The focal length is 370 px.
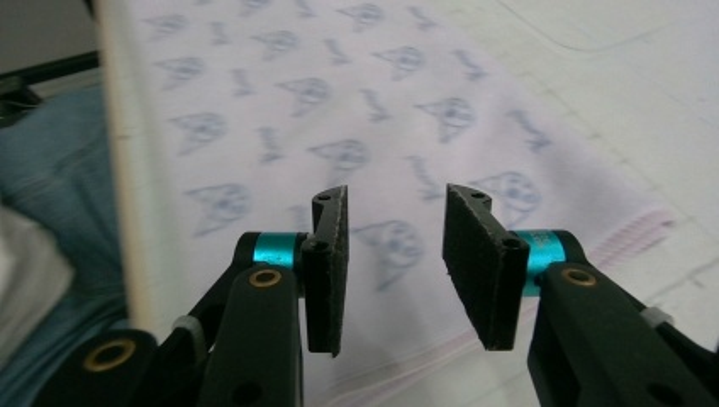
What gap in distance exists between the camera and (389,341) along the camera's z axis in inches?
5.63

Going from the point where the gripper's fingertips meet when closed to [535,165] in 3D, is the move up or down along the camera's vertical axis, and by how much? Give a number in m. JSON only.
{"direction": "up", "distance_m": 0.026}

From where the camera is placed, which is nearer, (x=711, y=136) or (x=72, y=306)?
(x=711, y=136)

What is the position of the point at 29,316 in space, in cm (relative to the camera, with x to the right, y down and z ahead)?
(-22.7, 7.8, 25.3)

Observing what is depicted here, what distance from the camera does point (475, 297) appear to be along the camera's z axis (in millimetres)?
85

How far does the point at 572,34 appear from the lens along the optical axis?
0.804ft

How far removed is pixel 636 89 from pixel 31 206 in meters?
0.449

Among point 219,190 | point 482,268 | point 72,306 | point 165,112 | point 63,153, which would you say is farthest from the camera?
point 63,153

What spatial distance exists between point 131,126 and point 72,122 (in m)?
0.174

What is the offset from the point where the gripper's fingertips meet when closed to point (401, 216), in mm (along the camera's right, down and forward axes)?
(11, 0, 61)

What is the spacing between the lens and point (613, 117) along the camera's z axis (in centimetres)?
20.3

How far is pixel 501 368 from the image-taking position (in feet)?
0.447

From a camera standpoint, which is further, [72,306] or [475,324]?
[72,306]

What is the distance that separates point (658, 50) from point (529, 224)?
0.556ft

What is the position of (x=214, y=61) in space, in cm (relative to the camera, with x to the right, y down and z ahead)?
(-9.6, -9.4, 24.3)

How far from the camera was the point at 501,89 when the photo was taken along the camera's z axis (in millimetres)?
218

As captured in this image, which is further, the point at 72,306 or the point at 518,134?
the point at 72,306

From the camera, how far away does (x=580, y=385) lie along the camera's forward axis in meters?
0.054

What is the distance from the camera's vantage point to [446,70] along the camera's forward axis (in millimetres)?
230

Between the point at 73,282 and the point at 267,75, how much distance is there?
22.7cm

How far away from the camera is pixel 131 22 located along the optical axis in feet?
0.895

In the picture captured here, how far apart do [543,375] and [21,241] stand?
334 mm

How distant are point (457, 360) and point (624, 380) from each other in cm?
9.9

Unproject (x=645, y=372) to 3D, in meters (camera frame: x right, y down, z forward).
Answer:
(0.038, 0.022, 0.048)

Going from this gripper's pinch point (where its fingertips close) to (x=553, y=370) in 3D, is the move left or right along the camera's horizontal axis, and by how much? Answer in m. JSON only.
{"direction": "right", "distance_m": 0.026}

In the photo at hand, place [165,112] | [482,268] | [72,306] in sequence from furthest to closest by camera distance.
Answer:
[72,306] → [165,112] → [482,268]

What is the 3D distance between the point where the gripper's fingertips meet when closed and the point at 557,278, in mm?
53
